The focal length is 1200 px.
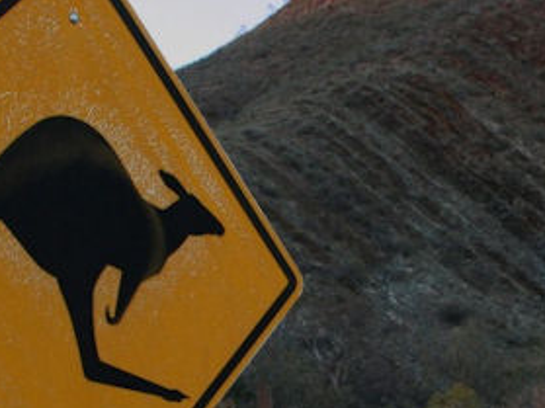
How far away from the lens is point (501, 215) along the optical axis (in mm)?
33978

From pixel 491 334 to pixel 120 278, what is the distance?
86.1 feet

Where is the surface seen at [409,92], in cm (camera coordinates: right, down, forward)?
(417, -340, 3631)

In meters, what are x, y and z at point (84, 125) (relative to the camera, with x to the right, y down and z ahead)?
(-0.27, -0.11, 1.76)

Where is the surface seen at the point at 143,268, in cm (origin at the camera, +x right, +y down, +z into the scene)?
(-19, 10, 181)

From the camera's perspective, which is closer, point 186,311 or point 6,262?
point 6,262

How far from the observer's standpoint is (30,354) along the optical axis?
1.63 meters

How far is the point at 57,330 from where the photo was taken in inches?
65.1

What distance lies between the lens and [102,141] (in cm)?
178

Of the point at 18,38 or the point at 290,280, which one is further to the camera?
the point at 290,280

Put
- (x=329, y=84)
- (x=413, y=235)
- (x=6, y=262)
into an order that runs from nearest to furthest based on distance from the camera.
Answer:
(x=6, y=262) < (x=413, y=235) < (x=329, y=84)

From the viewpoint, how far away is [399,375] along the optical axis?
2515cm

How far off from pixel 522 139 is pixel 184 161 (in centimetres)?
3570

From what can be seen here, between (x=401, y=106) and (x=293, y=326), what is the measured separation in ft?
41.1

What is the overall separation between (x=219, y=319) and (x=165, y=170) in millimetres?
270

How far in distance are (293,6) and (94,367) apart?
52.3 m

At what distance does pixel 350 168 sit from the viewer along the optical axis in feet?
107

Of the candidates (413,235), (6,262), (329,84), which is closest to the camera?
(6,262)

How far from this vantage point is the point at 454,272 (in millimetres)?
30315

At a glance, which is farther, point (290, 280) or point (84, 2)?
point (290, 280)

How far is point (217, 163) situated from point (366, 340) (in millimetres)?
24290

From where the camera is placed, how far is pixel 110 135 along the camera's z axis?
1.80m

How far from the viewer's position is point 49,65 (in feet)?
5.74
